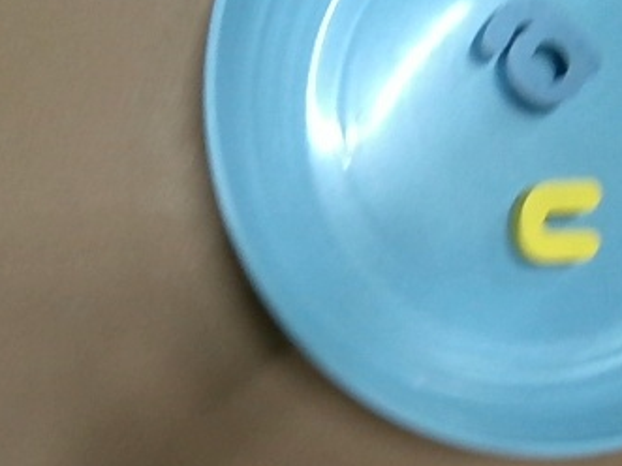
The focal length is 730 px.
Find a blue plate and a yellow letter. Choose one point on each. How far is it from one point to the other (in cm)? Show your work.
Blue plate: pixel (404, 356), depth ≈ 21.4 cm
Yellow letter: pixel (530, 224), depth ≈ 21.2 cm
Offset across the image ≈ 5.3 cm
Depth offset = 21.4 - 21.2 = 0.2 cm
Distance = sqrt(offset across the image^2 + depth offset^2) = sqrt(5.3^2 + 0.2^2) = 5.3 cm
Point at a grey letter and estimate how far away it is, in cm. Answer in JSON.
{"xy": [534, 53], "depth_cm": 20.9}
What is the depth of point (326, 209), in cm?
21.2
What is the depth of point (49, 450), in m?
0.22
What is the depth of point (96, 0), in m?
0.21
